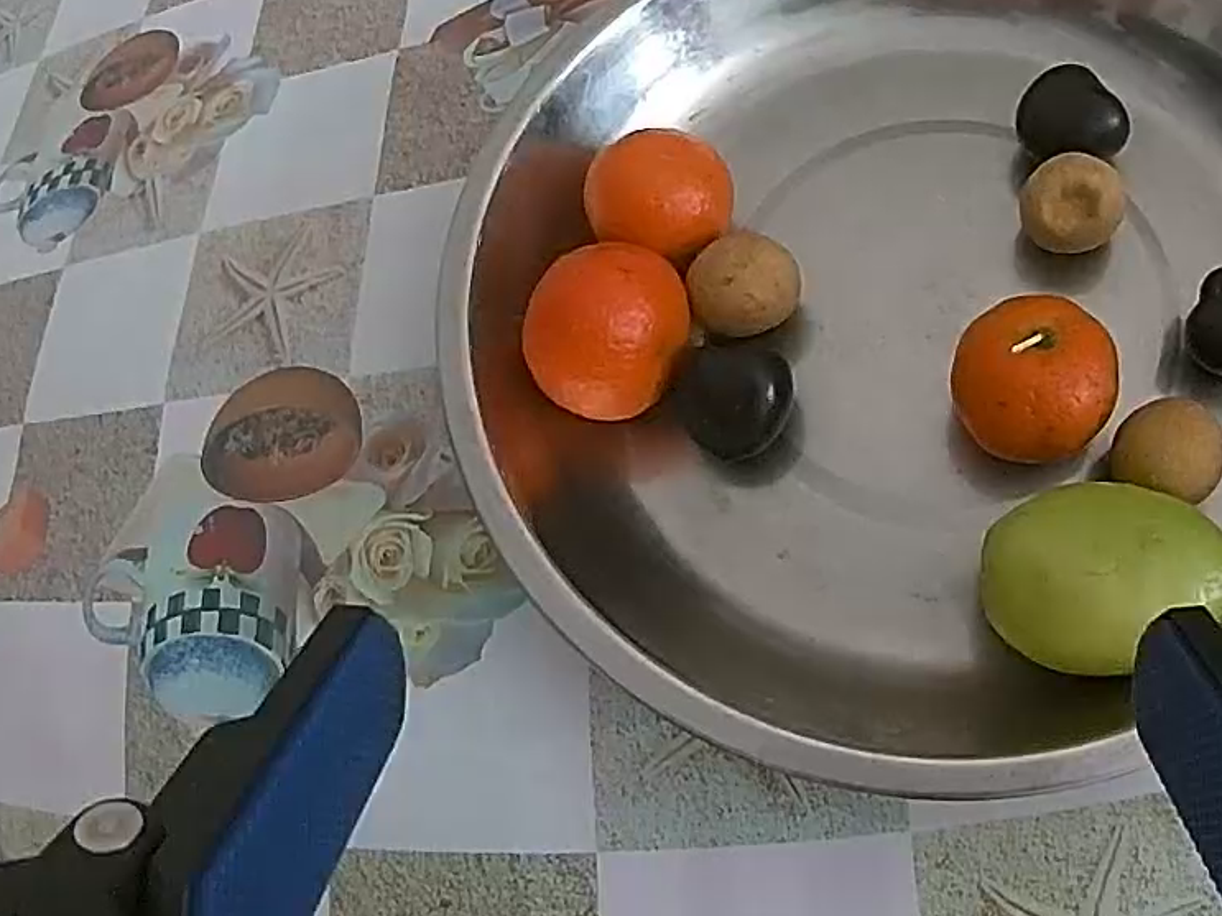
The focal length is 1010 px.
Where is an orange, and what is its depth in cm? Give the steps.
Location: (1035, 375)
Endpoints: (949, 379), (1117, 379)
Apparent span = 1117 - 949 = 168 px
Physical span ≈ 3.6 cm
Distance from the camera = focal length · physical span / apparent span = 1010 · 3.6 / 168 = 21.6 cm
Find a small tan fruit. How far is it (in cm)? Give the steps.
Location: (1073, 204)
Endpoints: (1072, 152), (1072, 252)
Apparent span = 252 - 152 = 100 px
Physical span ≈ 2.4 cm
Distance from the camera = focal length · physical span / apparent span = 1010 · 2.4 / 100 = 24.2 cm
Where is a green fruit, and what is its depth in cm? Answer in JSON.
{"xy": [1081, 568], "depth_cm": 18.2}
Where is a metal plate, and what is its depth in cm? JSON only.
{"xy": [788, 606], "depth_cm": 21.7}
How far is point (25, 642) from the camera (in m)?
0.232
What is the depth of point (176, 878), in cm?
6.3
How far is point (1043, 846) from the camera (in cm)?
18.5
